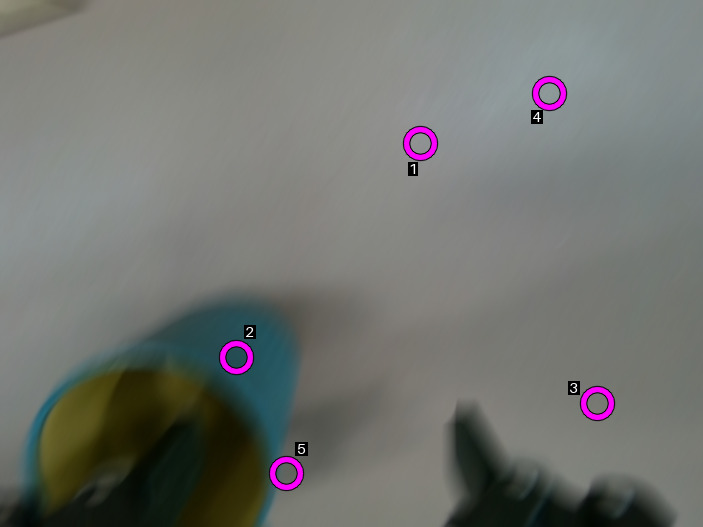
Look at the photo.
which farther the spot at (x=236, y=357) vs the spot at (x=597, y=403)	the spot at (x=597, y=403)
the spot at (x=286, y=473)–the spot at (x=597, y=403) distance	18.1 cm
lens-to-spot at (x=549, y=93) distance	21.7 cm
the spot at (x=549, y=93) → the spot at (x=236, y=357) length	19.8 cm
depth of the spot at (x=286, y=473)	23.9 cm
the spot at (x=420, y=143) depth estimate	21.8 cm
